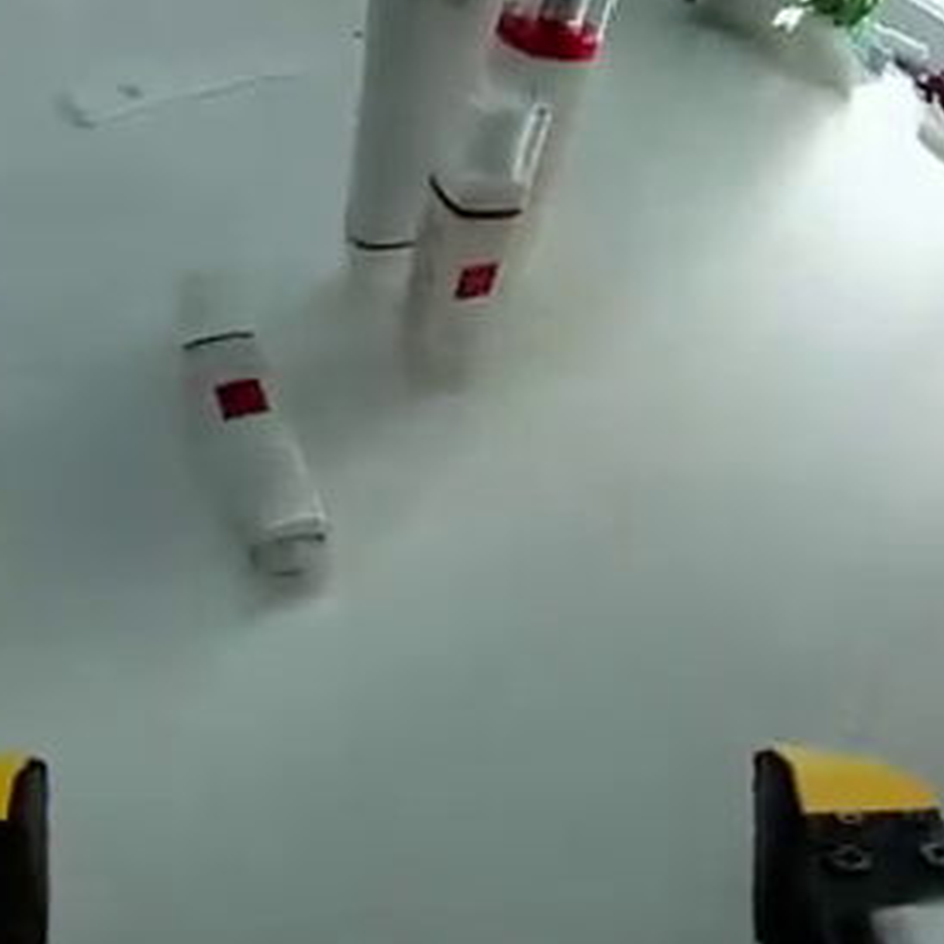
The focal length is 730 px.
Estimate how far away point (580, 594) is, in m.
0.243
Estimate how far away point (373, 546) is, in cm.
24.2
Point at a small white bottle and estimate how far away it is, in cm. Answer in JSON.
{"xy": [473, 208], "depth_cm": 23.1}
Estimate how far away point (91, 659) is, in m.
0.199
